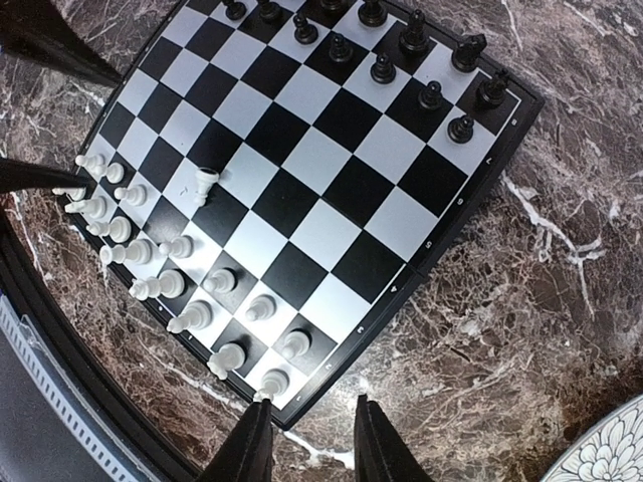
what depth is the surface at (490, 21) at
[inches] 7.6 in
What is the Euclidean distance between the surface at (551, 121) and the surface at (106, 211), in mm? 336 mm
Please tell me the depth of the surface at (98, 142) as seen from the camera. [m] 0.242 m
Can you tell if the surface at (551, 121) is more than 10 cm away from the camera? yes
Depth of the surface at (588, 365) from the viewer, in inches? 7.2 in
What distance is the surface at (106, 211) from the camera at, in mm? 240 mm
